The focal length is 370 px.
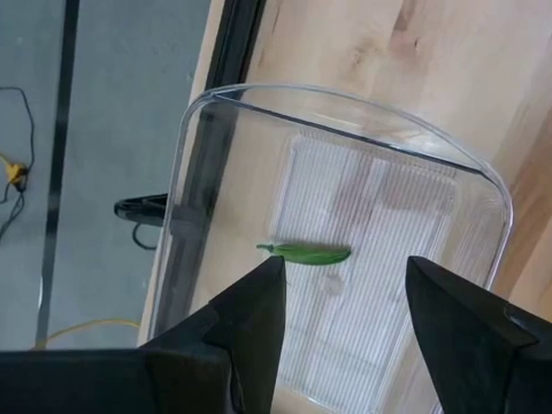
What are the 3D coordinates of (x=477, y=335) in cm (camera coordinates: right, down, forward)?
(3.7, 2.4, 6.5)

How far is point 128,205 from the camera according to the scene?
0.321 meters

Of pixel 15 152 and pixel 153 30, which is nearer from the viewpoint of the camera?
pixel 153 30

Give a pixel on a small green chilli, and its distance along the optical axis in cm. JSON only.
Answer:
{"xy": [307, 253], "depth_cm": 27.8}

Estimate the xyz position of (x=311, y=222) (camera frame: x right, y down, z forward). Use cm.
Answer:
(2.7, 1.2, 27.8)

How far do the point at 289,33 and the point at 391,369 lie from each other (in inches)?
10.10

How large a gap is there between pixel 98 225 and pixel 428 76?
1.690 m

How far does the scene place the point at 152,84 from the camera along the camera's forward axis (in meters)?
1.430

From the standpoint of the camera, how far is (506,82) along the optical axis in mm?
210

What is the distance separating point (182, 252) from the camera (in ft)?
1.055

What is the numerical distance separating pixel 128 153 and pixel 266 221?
1.387 metres

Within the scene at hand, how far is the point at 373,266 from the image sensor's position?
0.861ft

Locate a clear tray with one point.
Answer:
(342, 127)

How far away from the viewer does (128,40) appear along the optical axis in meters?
1.451

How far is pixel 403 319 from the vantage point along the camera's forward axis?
25.9cm

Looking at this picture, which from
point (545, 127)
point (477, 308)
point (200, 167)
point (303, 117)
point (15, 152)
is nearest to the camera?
point (477, 308)

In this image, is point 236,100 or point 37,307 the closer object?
point 236,100

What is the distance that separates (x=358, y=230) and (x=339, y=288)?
4.8 cm

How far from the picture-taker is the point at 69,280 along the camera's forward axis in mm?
1821
